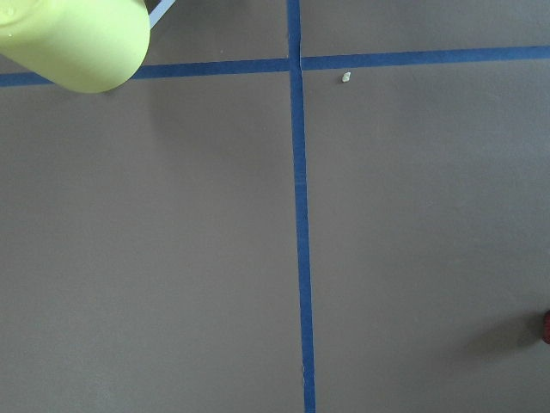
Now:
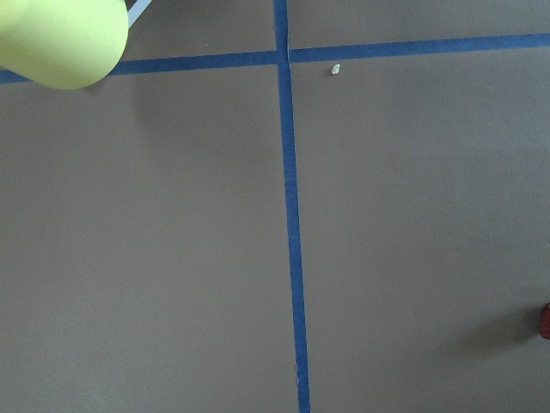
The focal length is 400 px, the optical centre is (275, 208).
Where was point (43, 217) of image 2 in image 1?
[57, 216]
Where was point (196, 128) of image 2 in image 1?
[209, 132]
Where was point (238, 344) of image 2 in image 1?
[246, 344]
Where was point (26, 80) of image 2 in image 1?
[47, 83]
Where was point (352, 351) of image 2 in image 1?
[358, 353]
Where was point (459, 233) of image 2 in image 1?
[464, 239]
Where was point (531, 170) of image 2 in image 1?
[535, 178]
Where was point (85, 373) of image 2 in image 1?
[95, 371]
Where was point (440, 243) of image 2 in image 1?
[445, 248]
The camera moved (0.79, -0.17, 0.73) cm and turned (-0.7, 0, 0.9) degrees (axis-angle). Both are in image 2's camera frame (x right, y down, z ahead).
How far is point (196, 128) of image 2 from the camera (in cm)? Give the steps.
In image 1: (209, 132)
Lens distortion: small
With the camera's turn undone = (209, 132) rotated by (0.7, 0, -0.9) degrees = (208, 128)
Disparity in x = 208 − 196 = 12 px
Pixels from centre = 208 − 275 = -67 px
Depth = (focal length × move right − pixels from centre × move ahead) / disparity = (400 × 0.79 − (-67) × 0.73) / 12 = (316 − (-48.91)) / 12 = 364.91 / 12 = 30.4 cm
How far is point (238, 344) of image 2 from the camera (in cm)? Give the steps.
In image 1: (246, 344)
Lens distortion: small
With the camera's turn undone = (246, 344) rotated by (0.7, 0, -0.9) degrees = (248, 339)
Disparity in x = 248 − 238 = 10 px
Pixels from centre = 248 − 275 = -27 px
Depth = (focal length × move right − pixels from centre × move ahead) / disparity = (400 × 0.79 − (-27) × 0.73) / 10 = (316 − (-19.71)) / 10 = 335.71 / 10 = 33.6 cm
